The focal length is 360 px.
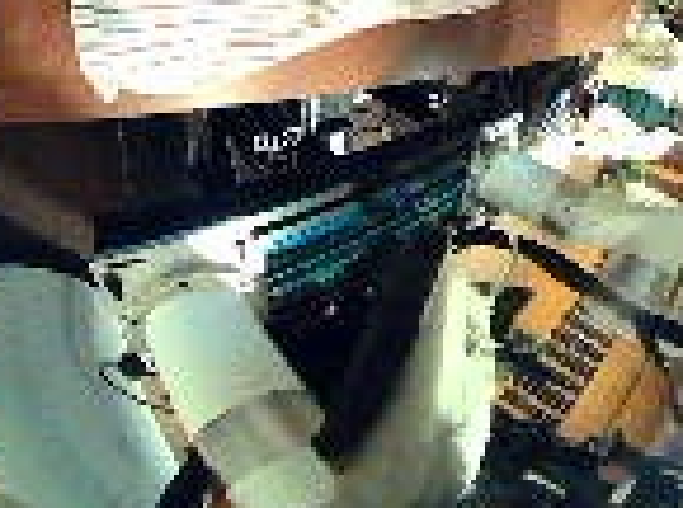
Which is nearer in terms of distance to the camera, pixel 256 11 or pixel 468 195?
pixel 256 11

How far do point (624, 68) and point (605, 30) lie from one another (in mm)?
595

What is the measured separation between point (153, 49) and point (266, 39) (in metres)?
0.050

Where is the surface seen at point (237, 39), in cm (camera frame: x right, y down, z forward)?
(-4.7, -8.4, 13.1)

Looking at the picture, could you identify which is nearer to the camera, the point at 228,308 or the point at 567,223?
the point at 228,308

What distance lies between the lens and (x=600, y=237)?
0.430 meters

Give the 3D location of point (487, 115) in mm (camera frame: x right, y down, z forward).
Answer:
(220, -190, 487)

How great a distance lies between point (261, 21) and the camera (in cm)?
13.2

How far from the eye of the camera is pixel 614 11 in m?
0.477

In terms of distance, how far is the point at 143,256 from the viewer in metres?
0.273

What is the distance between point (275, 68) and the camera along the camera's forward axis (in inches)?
6.87

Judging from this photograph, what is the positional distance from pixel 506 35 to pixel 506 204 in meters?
0.280

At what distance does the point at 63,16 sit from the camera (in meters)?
0.105

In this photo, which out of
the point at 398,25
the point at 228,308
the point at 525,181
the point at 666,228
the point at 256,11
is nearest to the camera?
the point at 256,11

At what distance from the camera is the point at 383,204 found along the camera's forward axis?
42.6 cm

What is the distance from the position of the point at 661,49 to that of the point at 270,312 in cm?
137.0

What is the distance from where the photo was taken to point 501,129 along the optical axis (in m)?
0.493

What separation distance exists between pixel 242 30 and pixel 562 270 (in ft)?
1.337

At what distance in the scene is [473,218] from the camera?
61.2 cm

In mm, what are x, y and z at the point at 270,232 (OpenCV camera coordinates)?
(-62, -17, 340)

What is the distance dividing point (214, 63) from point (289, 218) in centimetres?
22.5

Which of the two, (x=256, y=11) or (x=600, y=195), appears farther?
(x=600, y=195)

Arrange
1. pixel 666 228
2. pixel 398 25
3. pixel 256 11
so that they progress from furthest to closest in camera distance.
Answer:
pixel 666 228 > pixel 398 25 > pixel 256 11
